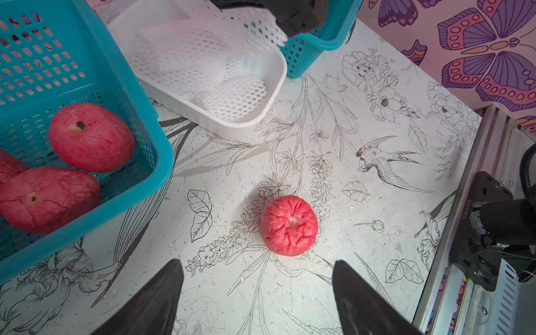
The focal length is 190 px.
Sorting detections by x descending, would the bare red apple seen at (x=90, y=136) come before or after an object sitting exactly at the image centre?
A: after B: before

A: after

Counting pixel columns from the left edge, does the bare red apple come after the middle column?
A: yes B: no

B: no

